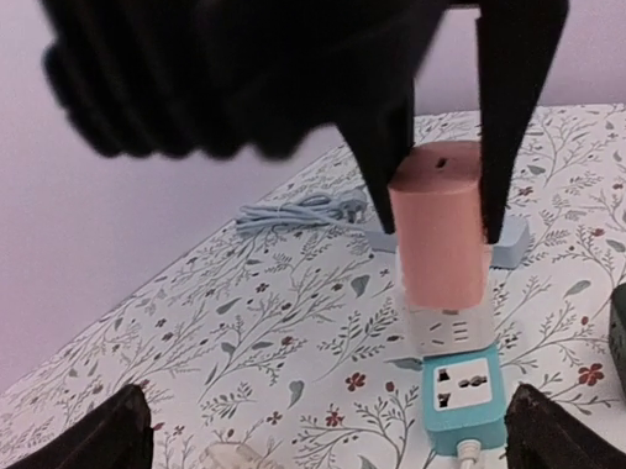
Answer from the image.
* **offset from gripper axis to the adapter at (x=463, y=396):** 8 cm to the right; 11 cm down
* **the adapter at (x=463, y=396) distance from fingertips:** 16 cm
